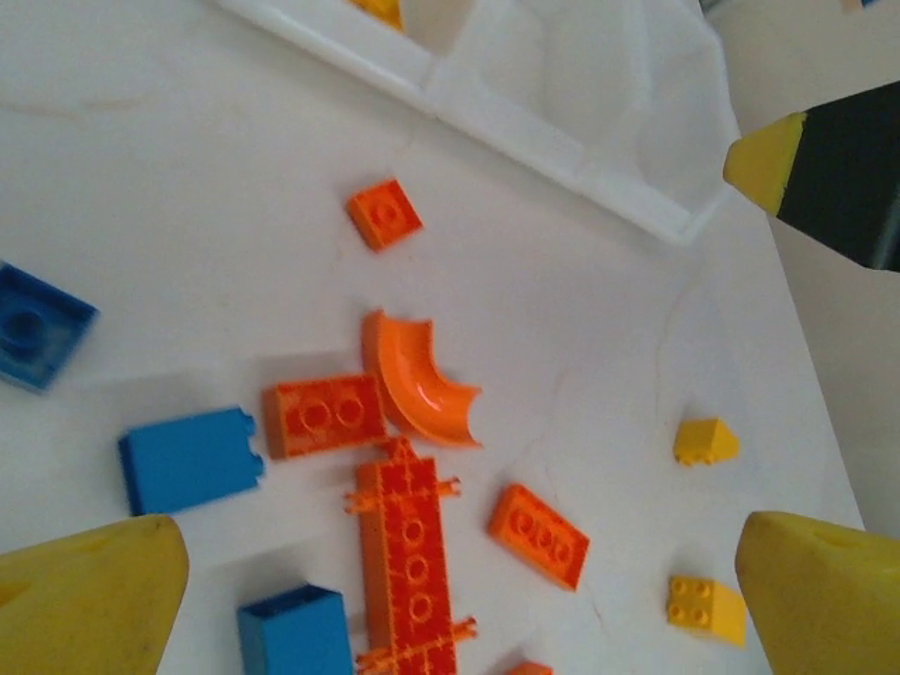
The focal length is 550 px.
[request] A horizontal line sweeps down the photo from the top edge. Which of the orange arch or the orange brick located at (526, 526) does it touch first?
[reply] The orange arch.
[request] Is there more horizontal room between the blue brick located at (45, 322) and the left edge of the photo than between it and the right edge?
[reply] No.
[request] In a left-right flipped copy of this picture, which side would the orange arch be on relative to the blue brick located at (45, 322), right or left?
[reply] Left.
